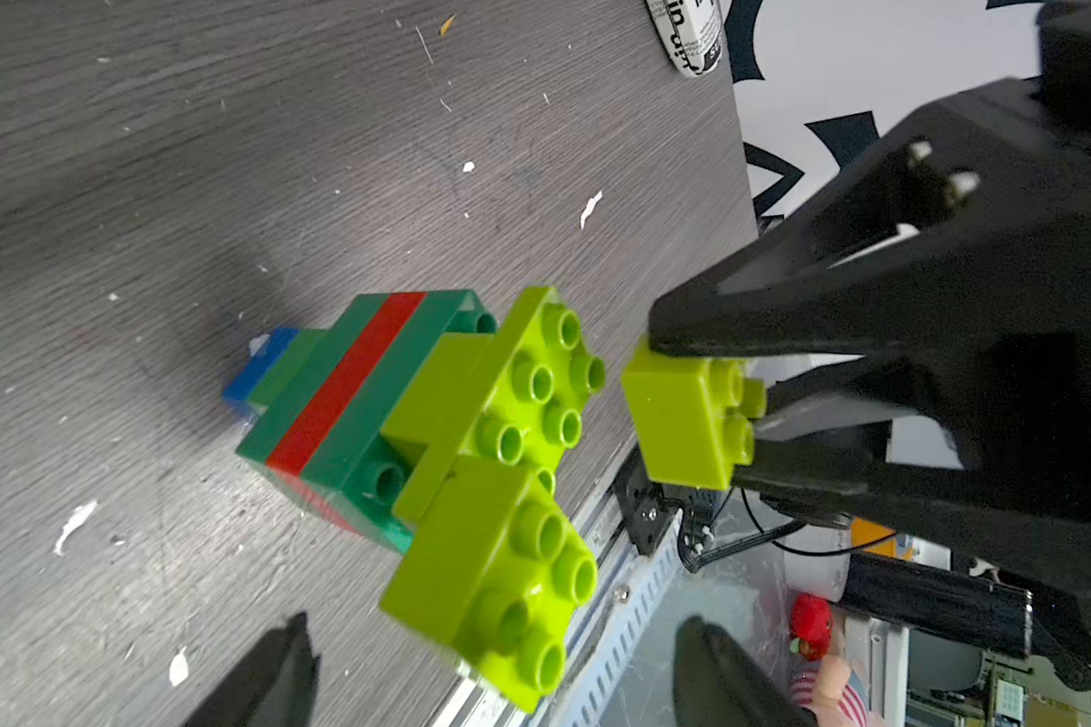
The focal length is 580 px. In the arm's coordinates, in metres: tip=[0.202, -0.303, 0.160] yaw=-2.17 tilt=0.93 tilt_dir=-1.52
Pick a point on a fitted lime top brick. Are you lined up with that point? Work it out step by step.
Fitted lime top brick: pixel (492, 589)
Going straight down, the gripper lands at: (484, 662)
Gap right in the image ≈ 0.002 m
Gap up in the image ≈ 0.010 m
Image right, in the arm's axes = (cos(yaw), sin(yaw)) = (cos(-2.17), sin(-2.17)) = (-0.564, -0.826)
Image up, in the arm's axes = (-sin(yaw), cos(yaw)) = (0.826, -0.564)
Move = gap right × image right + gap up × image up = 0.002 × (-0.564, -0.826) + 0.010 × (0.826, -0.564) = (0.007, -0.007) m
New position = tip + move = (0.202, -0.303) + (0.007, -0.007) = (0.209, -0.310) m
Distance to move = √(0.007² + (-0.007)²) = 0.010 m
Lined up (within 0.02 m)? 0.010 < 0.02, so yes
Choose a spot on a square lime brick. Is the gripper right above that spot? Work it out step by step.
Square lime brick: pixel (686, 410)
Going straight down, the gripper lands at: (484, 662)
Gap right in the image ≈ 0.053 m
Gap up in the image ≈ 0.035 m
Image right, in the arm's axes = (cos(yaw), sin(yaw)) = (cos(-2.17), sin(-2.17)) = (-0.564, -0.826)
Image up, in the arm's axes = (-sin(yaw), cos(yaw)) = (0.826, -0.564)
Move = gap right × image right + gap up × image up = 0.053 × (-0.564, -0.826) + 0.035 × (0.826, -0.564) = (-0.001, -0.064) m
New position = tip + move = (0.202, -0.303) + (-0.001, -0.064) = (0.201, -0.367) m
Distance to move = √((-0.001)² + (-0.064)²) = 0.064 m
Lined up (within 0.02 m)? 0.064 ≥ 0.02, so no
